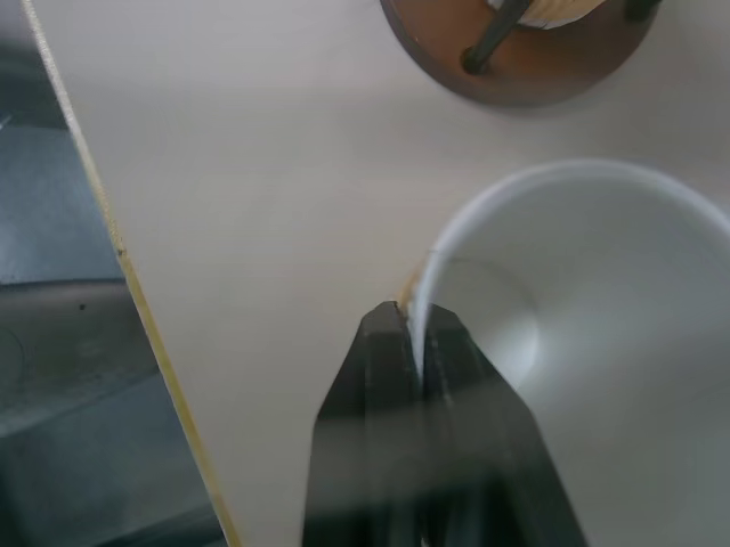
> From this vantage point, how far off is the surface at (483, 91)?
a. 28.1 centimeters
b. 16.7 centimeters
b
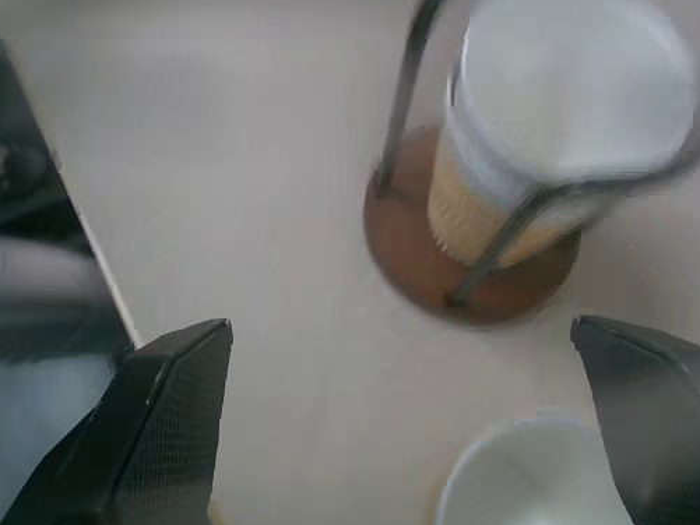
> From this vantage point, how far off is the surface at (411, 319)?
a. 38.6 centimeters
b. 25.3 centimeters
b
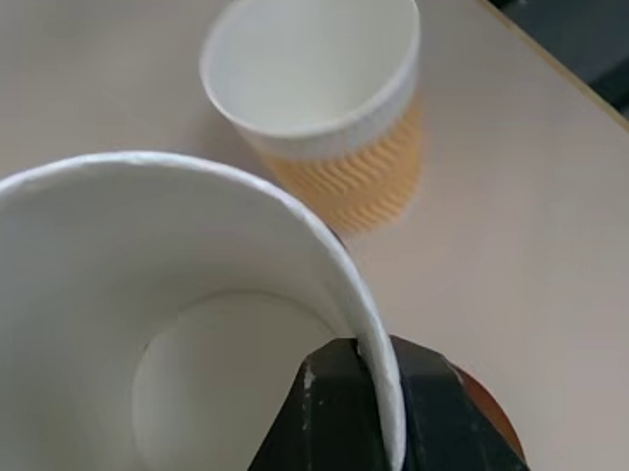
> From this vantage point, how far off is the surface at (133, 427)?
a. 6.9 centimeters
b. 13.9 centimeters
b
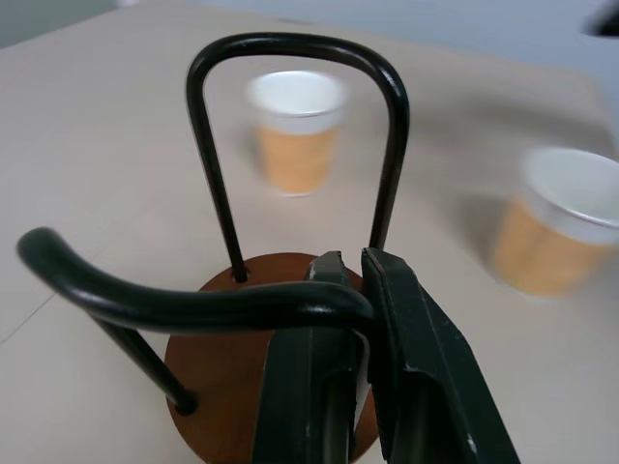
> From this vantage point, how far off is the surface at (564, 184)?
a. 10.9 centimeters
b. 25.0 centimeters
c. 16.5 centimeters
b
